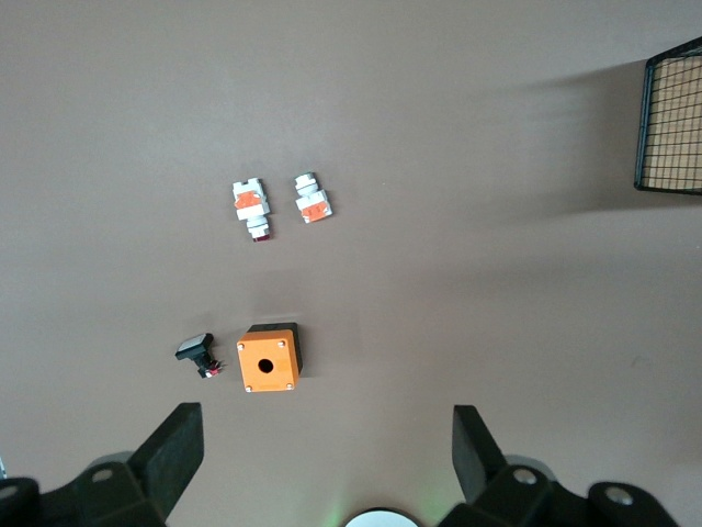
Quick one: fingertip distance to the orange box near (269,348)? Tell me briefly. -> It's 43.2 centimetres.
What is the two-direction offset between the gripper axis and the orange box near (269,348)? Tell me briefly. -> You'd move 10.7 centimetres left and 8.4 centimetres down.
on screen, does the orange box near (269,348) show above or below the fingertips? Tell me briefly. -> The orange box near (269,348) appears above the fingertips in the photo.
